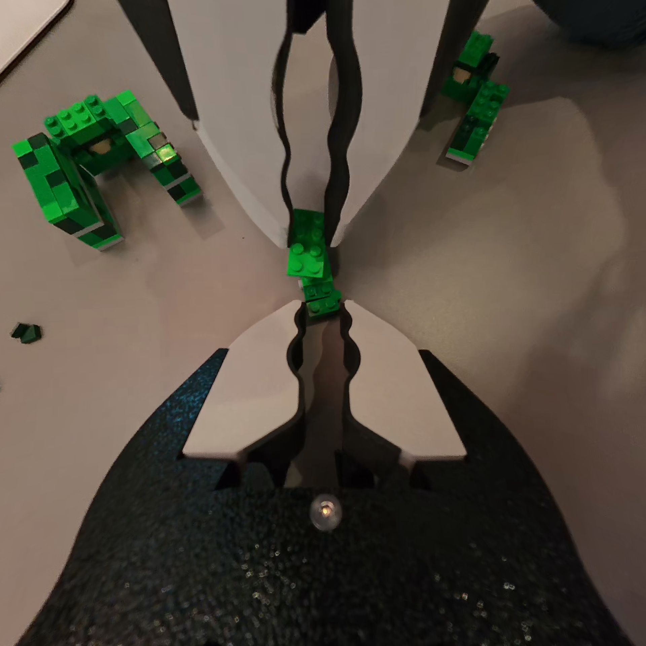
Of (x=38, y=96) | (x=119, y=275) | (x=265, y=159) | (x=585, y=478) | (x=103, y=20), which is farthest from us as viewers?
(x=103, y=20)

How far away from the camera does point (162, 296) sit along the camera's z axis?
0.500ft

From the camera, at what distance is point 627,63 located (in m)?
0.191

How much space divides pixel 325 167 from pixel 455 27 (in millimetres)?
110

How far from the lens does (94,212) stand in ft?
0.468

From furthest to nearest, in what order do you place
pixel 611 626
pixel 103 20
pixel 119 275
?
1. pixel 103 20
2. pixel 119 275
3. pixel 611 626

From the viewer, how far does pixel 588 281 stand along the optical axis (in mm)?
148

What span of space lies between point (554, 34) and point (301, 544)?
342 mm

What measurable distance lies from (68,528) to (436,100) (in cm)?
32.0

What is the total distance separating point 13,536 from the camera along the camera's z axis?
12.2 cm

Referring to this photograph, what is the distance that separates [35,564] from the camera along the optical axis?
0.119 metres

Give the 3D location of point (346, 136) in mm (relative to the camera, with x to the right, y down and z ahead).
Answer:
(8, -61, 89)

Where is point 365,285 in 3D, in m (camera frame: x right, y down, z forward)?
(0.024, -0.021, 0.152)

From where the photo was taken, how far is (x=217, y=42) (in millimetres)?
65

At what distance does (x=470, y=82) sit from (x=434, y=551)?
24.3 cm

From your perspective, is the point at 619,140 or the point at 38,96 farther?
the point at 38,96

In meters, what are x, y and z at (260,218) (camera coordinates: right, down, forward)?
(-0.024, -0.041, 0.106)

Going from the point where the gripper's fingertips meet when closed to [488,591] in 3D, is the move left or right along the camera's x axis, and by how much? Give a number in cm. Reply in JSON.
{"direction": "right", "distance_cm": 2.5}

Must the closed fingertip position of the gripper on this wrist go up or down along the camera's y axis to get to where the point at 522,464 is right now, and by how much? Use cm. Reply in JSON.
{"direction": "down", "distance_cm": 4.1}

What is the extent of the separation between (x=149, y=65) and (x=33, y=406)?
0.245 meters

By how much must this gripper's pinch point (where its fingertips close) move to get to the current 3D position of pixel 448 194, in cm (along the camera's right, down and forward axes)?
(7.7, -6.9, 2.2)

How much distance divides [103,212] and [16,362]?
93 mm

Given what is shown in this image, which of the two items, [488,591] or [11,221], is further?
[11,221]

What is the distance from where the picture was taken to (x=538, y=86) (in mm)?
187

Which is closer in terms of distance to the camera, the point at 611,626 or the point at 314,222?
the point at 611,626

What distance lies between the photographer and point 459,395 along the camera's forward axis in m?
0.078

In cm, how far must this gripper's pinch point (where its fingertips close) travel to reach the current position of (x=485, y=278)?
9.2
